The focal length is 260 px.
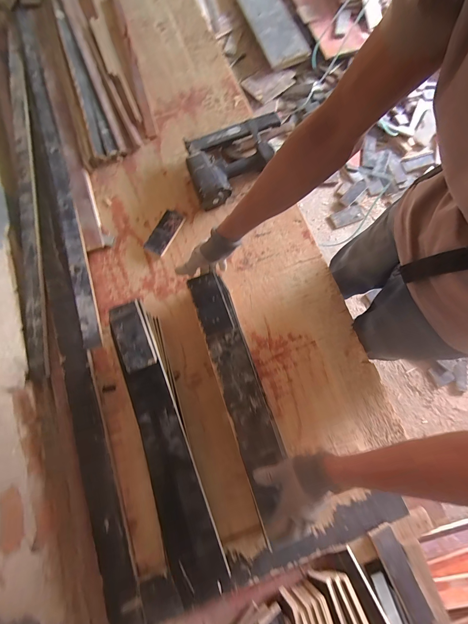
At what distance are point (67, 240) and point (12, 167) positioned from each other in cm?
30.0

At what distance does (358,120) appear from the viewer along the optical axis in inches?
12.32

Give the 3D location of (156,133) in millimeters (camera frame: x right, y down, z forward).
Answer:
(-250, -578, 849)

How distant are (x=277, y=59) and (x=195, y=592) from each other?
2449mm

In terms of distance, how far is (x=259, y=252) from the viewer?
0.742 metres

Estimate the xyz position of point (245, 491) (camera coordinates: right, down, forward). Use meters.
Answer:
(0.027, 0.407, 0.596)

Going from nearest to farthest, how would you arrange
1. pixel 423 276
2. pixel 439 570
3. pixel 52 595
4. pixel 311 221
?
1. pixel 423 276
2. pixel 52 595
3. pixel 439 570
4. pixel 311 221

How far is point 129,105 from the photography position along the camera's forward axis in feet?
2.747

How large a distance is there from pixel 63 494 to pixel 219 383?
0.460 metres

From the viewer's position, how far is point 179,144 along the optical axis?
0.845m

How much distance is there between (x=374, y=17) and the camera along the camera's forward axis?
1606 mm

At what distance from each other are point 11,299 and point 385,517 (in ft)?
3.356

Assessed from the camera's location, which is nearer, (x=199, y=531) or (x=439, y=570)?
(x=199, y=531)

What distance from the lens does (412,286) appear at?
0.456 meters

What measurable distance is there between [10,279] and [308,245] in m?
0.820

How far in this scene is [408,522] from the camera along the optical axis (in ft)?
1.859

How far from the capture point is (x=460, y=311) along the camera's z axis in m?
0.394

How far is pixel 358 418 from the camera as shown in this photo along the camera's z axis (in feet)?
2.087

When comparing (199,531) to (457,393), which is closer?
(199,531)

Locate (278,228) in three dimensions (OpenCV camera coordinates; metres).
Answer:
(0.130, -0.242, 0.761)

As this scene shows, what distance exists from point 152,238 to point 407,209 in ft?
1.975

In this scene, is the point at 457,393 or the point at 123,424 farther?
the point at 457,393

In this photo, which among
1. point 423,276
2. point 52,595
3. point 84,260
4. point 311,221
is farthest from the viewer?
point 311,221
